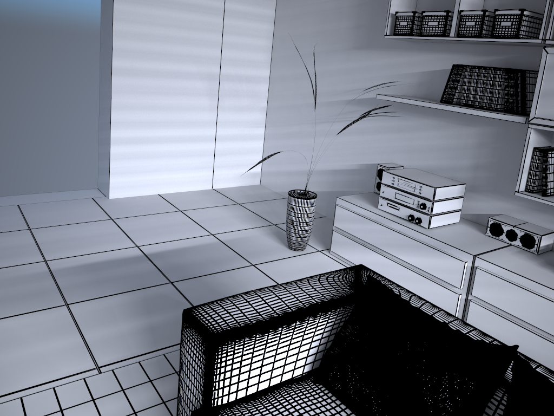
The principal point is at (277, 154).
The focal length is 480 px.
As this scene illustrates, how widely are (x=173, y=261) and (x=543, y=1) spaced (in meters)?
2.82

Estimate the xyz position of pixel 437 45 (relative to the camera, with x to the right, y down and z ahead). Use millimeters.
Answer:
(1150, -779, 3408)

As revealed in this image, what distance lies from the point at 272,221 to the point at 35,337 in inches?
88.1

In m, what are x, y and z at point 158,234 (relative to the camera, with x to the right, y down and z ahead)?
(-0.91, 0.61, 3.68)

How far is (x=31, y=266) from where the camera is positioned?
2.98m

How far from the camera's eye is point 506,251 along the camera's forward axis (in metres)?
2.75

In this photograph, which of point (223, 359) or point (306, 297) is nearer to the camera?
point (223, 359)

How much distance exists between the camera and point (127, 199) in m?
4.42

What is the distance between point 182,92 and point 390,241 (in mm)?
2499

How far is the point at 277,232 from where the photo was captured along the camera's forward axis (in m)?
3.95

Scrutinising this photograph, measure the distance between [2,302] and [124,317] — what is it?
670mm

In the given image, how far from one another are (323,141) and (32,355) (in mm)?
2952

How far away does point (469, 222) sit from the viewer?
3.22m

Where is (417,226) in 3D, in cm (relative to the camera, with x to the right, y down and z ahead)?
(90, 46, 303)

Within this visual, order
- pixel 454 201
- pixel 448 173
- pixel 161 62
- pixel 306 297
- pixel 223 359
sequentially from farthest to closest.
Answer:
pixel 161 62 → pixel 448 173 → pixel 454 201 → pixel 306 297 → pixel 223 359

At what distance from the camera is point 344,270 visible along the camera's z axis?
6.78ft

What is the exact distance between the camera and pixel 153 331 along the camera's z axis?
2.43 m

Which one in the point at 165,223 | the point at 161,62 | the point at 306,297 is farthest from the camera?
the point at 161,62

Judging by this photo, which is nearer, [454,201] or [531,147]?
[531,147]

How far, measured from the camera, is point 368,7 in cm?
393

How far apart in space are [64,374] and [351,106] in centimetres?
293

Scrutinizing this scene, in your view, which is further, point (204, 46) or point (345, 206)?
point (204, 46)

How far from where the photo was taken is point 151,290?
2.84 metres
